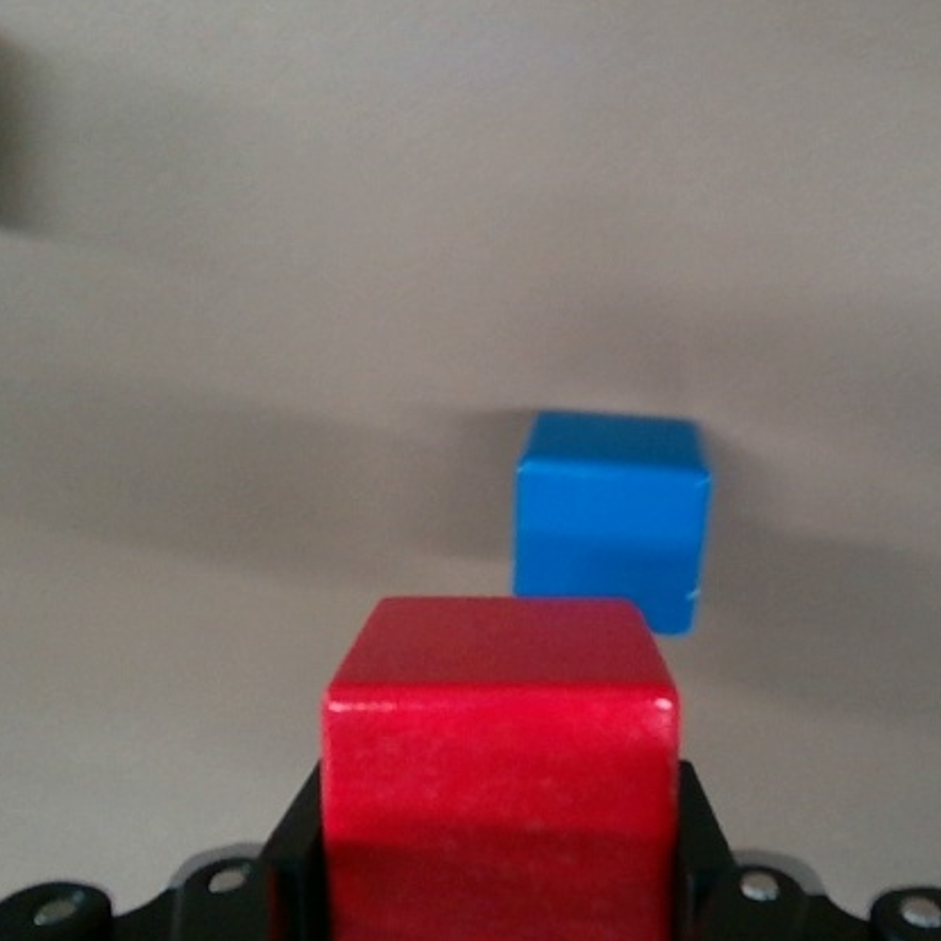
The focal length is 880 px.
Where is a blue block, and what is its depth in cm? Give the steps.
Location: (615, 488)
Edge pixels: (517, 509), (707, 530)
Apparent span = sqrt((707 - 517)^2 + (530 - 509)^2) = 191 px
Physical span: about 4.9 cm
Distance from the camera = focal length * physical span / apparent span = 880 * 4.9 / 191 = 22.6 cm
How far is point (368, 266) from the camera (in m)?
0.25
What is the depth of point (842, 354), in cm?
25.6
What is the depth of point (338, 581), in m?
0.29
